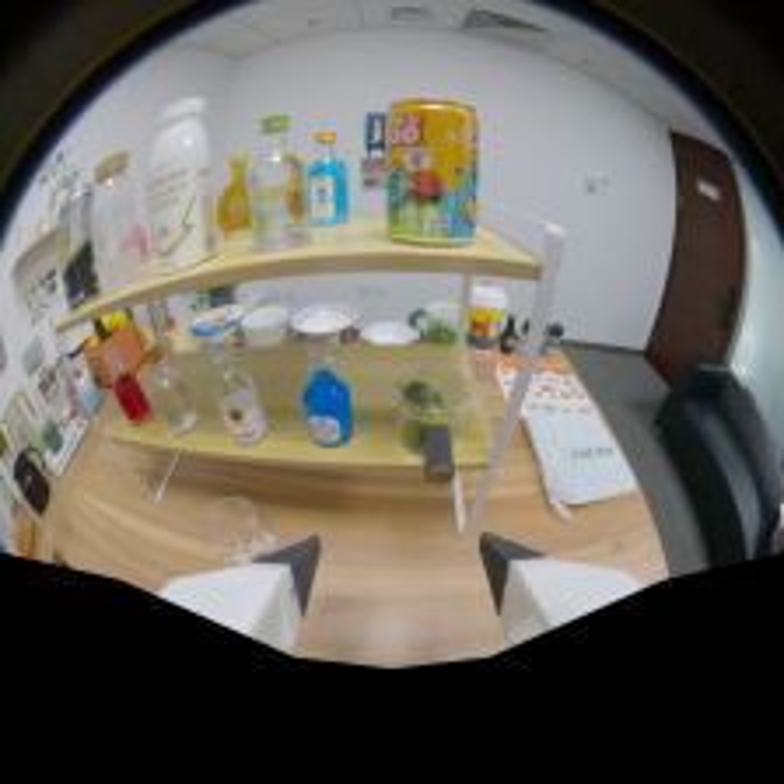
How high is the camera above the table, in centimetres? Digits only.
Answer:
36.5
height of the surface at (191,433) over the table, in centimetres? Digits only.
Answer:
15.8
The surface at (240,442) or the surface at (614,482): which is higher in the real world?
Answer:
surface at (240,442)
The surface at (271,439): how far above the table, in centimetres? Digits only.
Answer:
15.9
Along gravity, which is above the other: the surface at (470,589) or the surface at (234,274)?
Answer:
surface at (234,274)
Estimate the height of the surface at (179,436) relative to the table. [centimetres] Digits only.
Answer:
15.9
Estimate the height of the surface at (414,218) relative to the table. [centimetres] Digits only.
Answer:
34.6
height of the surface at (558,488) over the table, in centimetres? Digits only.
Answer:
2.2
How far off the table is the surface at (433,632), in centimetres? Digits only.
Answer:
0.0
